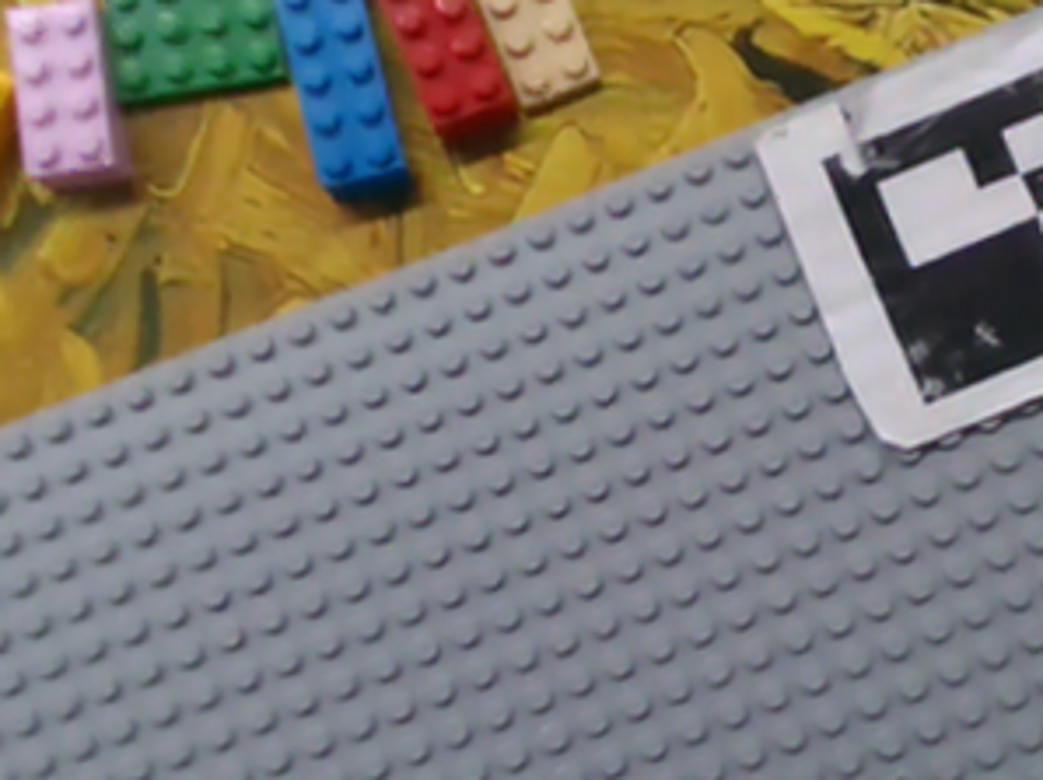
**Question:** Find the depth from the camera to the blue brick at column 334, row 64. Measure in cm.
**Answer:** 28.8 centimetres

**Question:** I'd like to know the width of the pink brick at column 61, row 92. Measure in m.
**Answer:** 0.017 metres

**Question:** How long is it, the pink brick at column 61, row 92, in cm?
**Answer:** 3.4 centimetres

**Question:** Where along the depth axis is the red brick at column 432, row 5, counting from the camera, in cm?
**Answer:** 29.0 centimetres

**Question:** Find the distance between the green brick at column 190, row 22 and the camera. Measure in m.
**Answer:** 0.295 metres

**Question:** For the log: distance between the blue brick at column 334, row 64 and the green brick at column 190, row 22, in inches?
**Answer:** 1.2 inches

